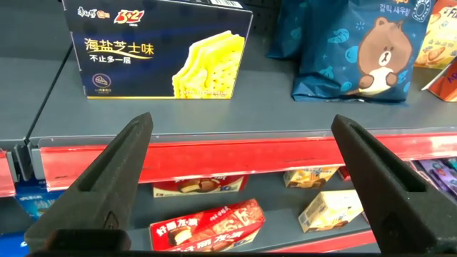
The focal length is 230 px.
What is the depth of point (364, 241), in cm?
76.6
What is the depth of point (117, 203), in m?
0.079
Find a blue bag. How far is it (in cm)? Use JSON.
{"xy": [357, 49], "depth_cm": 30.4}
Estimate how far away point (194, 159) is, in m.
0.246
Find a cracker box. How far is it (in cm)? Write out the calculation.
Position in the image: (158, 49)
Endpoints: (74, 49), (243, 49)
Size in the image = 243 - 74 = 169 px
True size: about 16.7 cm
Depth = focal length * true size / size in the image = 230 * 16.7 / 169 = 22.7 cm
